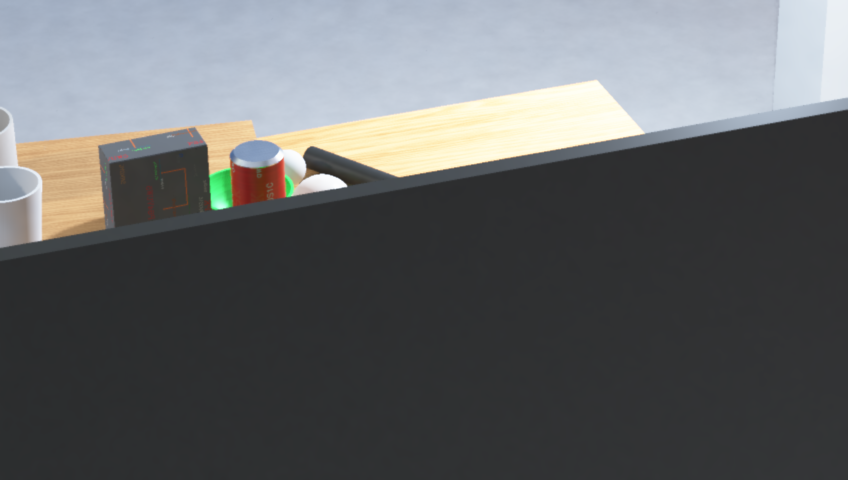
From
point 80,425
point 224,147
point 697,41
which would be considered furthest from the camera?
point 697,41

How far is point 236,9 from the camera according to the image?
15.759ft

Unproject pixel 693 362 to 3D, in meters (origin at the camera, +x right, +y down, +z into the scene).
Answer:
(0.237, 0.108, 2.204)

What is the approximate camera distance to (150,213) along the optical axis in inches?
92.47

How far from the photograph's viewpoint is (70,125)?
4.40m

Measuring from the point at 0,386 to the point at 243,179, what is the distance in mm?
510

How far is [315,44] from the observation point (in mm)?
4666

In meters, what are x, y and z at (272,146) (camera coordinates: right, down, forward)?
(-0.148, -0.092, 2.452)

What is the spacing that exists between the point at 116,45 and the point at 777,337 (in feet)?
8.68

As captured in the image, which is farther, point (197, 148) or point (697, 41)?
point (697, 41)

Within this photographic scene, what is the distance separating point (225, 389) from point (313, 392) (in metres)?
0.08

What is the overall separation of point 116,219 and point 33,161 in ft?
1.33

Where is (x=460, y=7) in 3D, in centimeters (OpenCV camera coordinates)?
(7.0, -44.6, 479.7)

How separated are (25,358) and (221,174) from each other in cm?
66.6

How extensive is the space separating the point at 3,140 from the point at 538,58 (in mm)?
2114

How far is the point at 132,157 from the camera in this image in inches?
91.20

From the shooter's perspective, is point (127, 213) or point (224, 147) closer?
point (127, 213)

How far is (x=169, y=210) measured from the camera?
2355 mm

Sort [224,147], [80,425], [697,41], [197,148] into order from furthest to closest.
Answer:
[697,41] → [224,147] → [197,148] → [80,425]

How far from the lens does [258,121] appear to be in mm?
4401

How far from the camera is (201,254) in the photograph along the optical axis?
6.510ft

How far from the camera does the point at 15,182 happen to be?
2.47 metres

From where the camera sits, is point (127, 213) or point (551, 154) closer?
point (551, 154)
